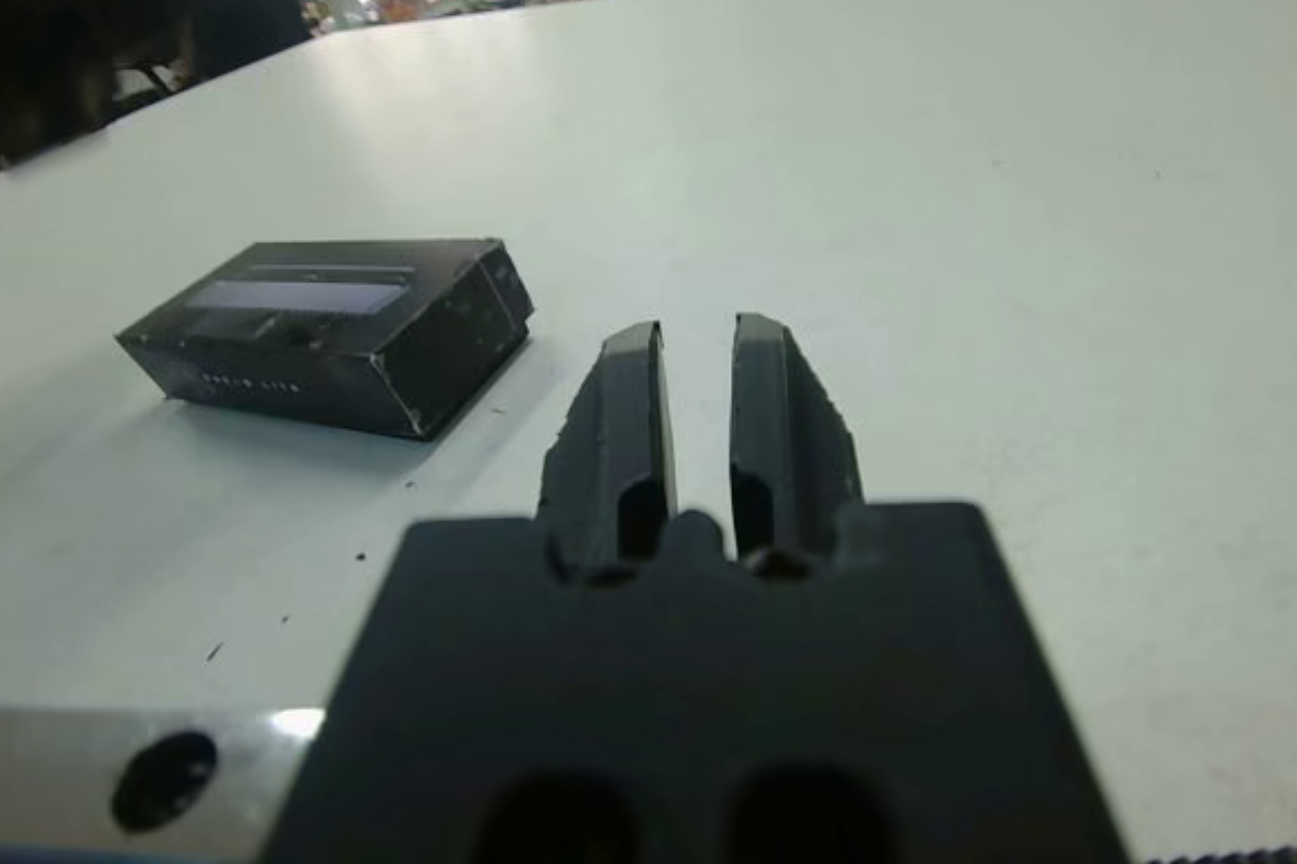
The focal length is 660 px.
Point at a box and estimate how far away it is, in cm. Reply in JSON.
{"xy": [375, 337], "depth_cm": 16.6}
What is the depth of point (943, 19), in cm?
41.0
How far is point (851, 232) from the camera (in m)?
0.22
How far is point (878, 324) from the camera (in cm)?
17.7
